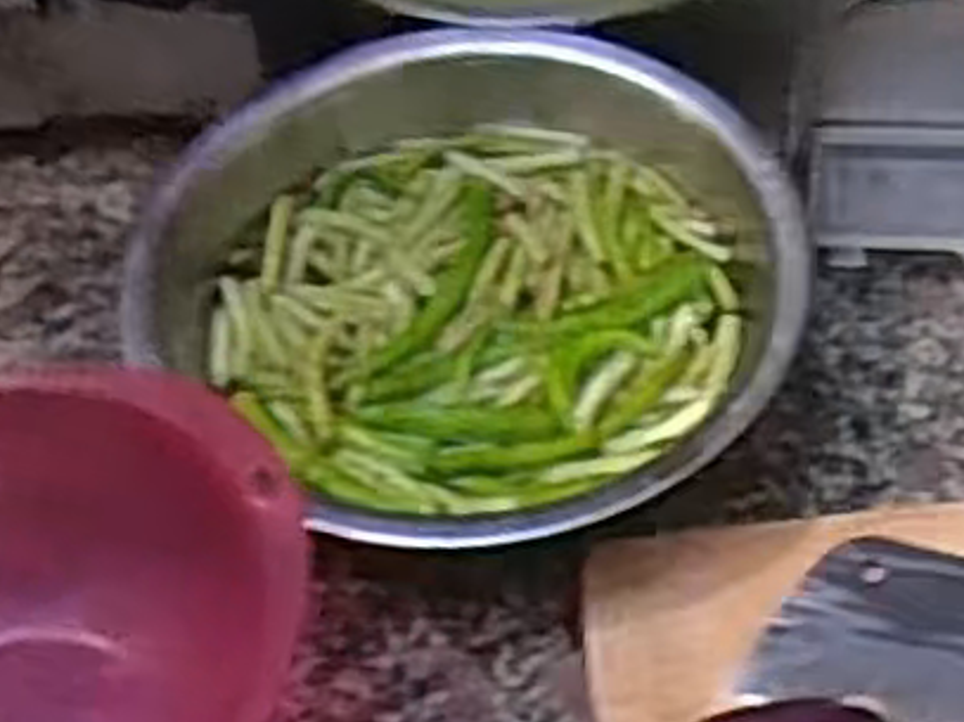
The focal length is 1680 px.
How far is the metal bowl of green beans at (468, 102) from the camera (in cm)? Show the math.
Opposite edges: (120, 288), (812, 288)
True size ≈ 30.4 cm
Size in the image = 812 - 120 = 692 px
Depth = focal length × true size / size in the image = 1680 × 30.4 / 692 = 73.8 cm
